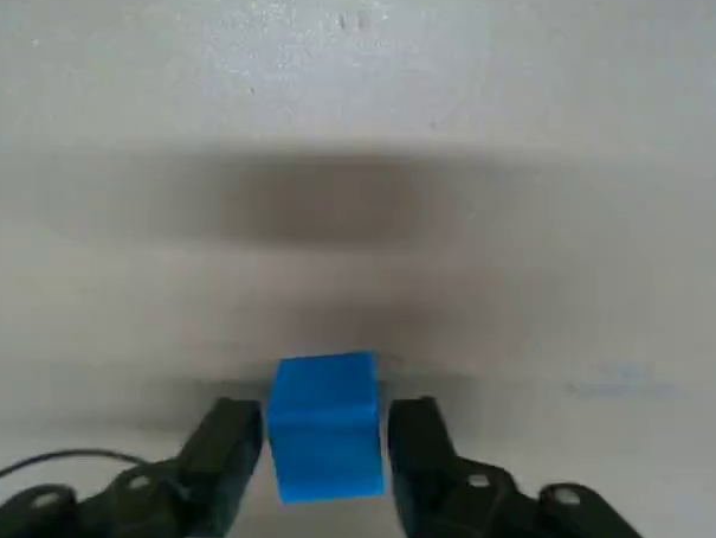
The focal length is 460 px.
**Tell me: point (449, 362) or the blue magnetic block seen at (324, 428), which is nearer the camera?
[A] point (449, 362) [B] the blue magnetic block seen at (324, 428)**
[B] the blue magnetic block seen at (324, 428)

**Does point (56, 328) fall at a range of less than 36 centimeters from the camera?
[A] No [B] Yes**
[B] Yes

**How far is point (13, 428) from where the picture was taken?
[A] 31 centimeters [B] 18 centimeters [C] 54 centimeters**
[B] 18 centimeters

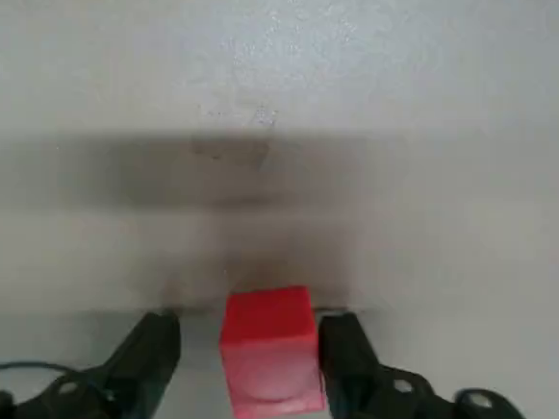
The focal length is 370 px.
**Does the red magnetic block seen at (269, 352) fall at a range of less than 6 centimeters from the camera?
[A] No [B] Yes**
[A] No

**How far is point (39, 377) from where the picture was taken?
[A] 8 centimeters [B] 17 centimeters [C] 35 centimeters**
[B] 17 centimeters

